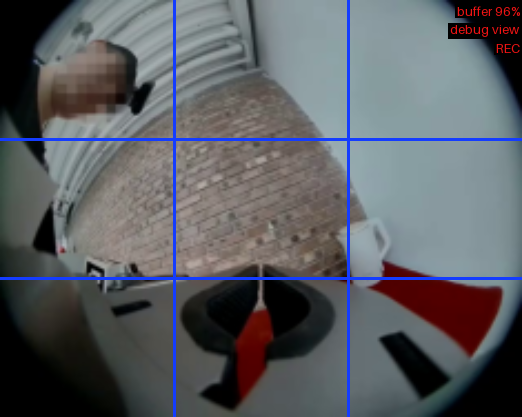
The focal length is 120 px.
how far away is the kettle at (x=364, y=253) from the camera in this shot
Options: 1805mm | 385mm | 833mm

385mm

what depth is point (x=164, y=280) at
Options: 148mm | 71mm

148mm

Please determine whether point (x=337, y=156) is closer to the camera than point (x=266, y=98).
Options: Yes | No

Yes

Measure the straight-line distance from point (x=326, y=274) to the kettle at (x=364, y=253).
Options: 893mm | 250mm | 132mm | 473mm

250mm

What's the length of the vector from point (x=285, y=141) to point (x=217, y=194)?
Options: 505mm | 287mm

505mm

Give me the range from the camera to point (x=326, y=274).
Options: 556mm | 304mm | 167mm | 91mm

556mm

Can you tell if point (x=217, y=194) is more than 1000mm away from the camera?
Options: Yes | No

No

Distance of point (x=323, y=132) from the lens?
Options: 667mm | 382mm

667mm

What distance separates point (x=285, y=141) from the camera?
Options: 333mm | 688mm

688mm

